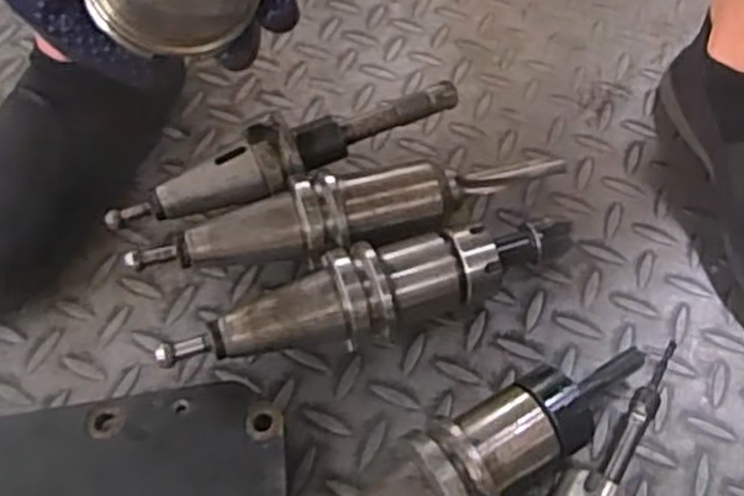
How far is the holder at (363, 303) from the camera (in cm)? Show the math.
Opposite edges: (155, 357), (567, 227)
Actual span: about 26.0 cm
Span in the image = sqrt((567 - 155)^2 + (357 - 227)^2) = 432 px
Focal length: about 800 px
Depth = focal length * actual span / span in the image = 800 * 26.0 / 432 = 48.1 cm
